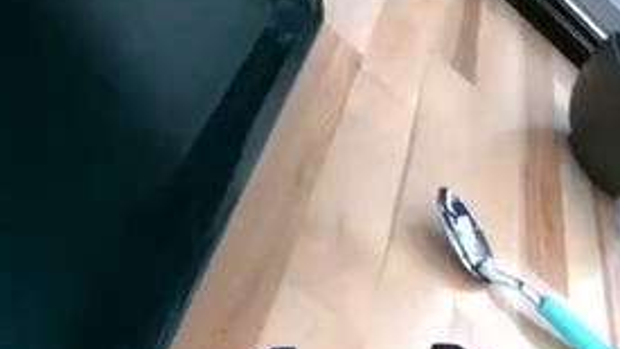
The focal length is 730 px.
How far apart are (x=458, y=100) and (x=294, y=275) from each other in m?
0.250

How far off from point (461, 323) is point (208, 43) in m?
0.177

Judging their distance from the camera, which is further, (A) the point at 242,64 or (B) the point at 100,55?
(A) the point at 242,64

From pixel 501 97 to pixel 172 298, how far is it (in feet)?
1.289

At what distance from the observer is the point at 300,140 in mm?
351

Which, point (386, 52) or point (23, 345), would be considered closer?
point (23, 345)

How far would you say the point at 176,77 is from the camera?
31.6 centimetres

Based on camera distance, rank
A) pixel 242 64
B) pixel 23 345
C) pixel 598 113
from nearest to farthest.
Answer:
pixel 23 345 < pixel 242 64 < pixel 598 113

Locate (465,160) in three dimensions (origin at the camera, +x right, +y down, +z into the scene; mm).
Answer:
(95, -8, 452)

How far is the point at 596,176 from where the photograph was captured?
563mm

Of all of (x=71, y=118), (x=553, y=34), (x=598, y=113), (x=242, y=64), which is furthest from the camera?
(x=553, y=34)

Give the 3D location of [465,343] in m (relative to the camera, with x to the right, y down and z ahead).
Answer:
(0.073, 0.079, 0.336)

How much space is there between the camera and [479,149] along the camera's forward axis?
18.62 inches

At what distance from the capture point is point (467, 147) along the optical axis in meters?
0.465

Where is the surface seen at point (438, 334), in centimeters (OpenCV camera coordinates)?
(5.9, 7.3, 32.8)

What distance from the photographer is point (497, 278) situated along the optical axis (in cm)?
37.9

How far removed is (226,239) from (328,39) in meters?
0.186

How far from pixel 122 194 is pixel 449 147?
0.246m

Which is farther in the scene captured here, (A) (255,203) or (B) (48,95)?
(A) (255,203)

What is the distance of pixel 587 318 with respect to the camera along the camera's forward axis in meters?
0.430

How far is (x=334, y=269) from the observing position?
310 millimetres

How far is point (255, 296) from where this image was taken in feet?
0.887

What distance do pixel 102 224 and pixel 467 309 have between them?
0.191 m
